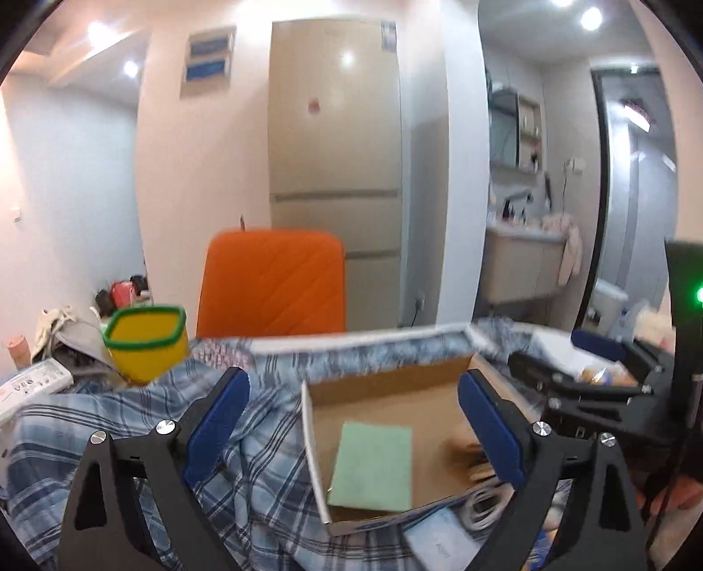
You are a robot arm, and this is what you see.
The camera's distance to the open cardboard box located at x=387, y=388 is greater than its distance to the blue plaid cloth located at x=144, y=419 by 151 mm.
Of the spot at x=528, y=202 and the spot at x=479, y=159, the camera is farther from the spot at x=528, y=202.
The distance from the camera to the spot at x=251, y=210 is 1417 mm.
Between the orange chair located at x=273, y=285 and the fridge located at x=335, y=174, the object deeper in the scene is the fridge.
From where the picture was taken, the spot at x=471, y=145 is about 1077 mm away.
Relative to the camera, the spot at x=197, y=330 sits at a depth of 589 mm.
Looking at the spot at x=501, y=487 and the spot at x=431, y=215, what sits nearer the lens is the spot at x=501, y=487.
